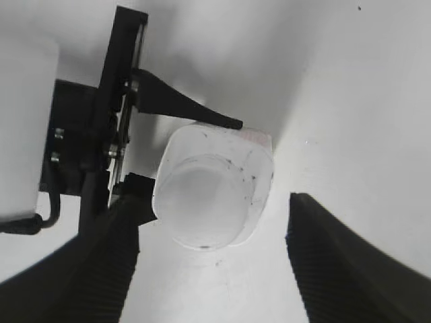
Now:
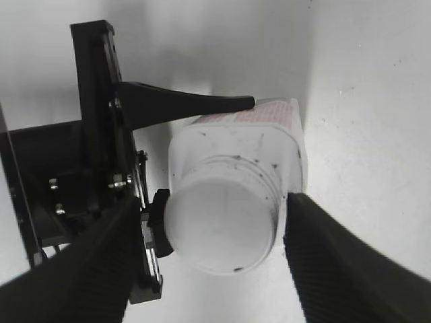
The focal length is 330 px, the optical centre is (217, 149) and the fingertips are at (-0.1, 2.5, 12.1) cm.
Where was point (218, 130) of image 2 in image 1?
[218, 136]
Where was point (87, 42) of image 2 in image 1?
[124, 25]
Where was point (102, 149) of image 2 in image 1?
[107, 119]
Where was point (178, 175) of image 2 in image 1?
[172, 162]
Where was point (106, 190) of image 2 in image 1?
[99, 155]
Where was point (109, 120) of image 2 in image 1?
[119, 97]
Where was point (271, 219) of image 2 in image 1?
[244, 215]
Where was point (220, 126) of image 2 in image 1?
[220, 134]
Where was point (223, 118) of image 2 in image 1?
[220, 129]
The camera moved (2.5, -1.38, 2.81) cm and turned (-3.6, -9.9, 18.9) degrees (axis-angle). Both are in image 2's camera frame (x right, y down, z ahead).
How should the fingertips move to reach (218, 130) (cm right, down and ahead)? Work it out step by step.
In image 1: (218, 136)
Lens distortion: small
Corrected for the turn = (218, 136) rotated by (3.6, 9.9, -18.9) degrees = (267, 106)
Disparity in x = 267 - 218 = 49 px
Pixels from centre = 267 - 217 = 50 px
Depth = (focal length × move right - pixels from centre × move ahead) / disparity = (330 × 2.5 - 50 × 2.81) / 49 = (825 - 140.5) / 49 = 684.5 / 49 = 14.0 cm
Right of the camera = (x - centre x) × depth / focal length = (218 - 217) × 14.0 / 330 = 0.0 cm
Down from the camera = (y - centre y) × depth / focal length = (130 - 149) × 14.0 / 330 = -0.8 cm
Offset = (right, down, depth) - fingertips = (0.0, -0.8, 14.0) - (-0.1, 2.5, 12.1) = (0.1, -3.3, 1.9) cm
Between the fingers? no
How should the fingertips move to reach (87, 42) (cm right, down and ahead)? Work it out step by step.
In image 1: (124, 25)
Lens distortion: small
Corrected for the turn = (124, 25) rotated by (3.6, 9.9, -18.9) degrees = (144, 34)
Disparity in x = 144 - 87 = 57 px
Pixels from centre = 144 - 217 = -73 px
Depth = (focal length × move right - pixels from centre × move ahead) / disparity = (330 × 2.5 - (-73) × 2.81) / 57 = (825 - (-205.13)) / 57 = 1030.13 / 57 = 18.1 cm
Right of the camera = (x - centre x) × depth / focal length = (87 - 217) × 18.1 / 330 = -7.1 cm
Down from the camera = (y - centre y) × depth / focal length = (42 - 149) × 18.1 / 330 = -5.9 cm
Offset = (right, down, depth) - fingertips = (-7.1, -5.9, 18.1) - (-0.1, 2.5, 12.1) = (-7.0, -8.4, 6.0) cm
Between the fingers? no
